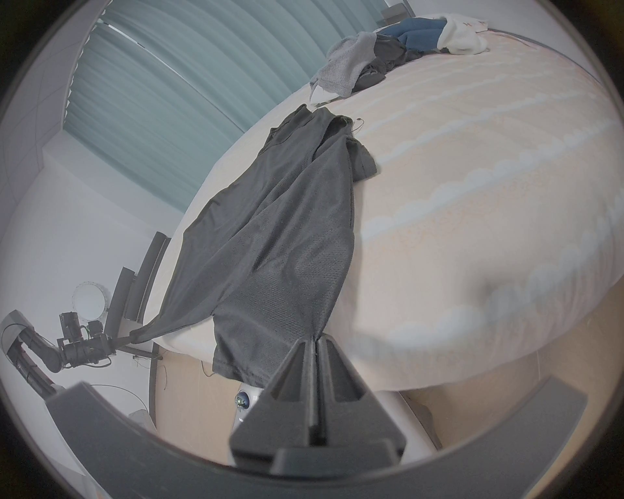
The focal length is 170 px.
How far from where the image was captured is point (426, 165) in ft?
0.374

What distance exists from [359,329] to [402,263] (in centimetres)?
4.9

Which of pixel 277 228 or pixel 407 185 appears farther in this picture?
pixel 277 228

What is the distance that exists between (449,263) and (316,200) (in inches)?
4.63

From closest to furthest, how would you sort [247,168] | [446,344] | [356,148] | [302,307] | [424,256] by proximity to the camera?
[446,344], [424,256], [302,307], [356,148], [247,168]

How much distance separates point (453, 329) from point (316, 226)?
119 millimetres

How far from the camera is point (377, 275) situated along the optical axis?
0.104 metres

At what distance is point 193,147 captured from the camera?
1465 millimetres

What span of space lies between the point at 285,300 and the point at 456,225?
0.127m

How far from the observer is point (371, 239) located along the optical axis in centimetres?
11.7

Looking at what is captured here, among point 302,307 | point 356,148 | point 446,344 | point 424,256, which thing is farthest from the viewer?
point 356,148

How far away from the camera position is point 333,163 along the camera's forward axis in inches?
6.04

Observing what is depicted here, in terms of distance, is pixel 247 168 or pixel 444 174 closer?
pixel 444 174

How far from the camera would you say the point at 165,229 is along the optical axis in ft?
6.400

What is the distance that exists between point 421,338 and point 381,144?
18.6 cm

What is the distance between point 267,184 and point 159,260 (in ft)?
7.946

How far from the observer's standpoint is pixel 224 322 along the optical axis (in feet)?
0.550

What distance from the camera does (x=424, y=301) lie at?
0.081 m

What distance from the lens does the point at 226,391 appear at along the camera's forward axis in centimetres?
66.1

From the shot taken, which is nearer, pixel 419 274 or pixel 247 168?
pixel 419 274

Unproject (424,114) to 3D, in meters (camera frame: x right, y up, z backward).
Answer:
(0.132, 0.157, -0.140)

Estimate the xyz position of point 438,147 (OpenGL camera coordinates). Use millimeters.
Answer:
(113, 91, -114)

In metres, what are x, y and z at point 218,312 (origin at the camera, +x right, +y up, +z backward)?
(-0.112, -0.076, -0.181)
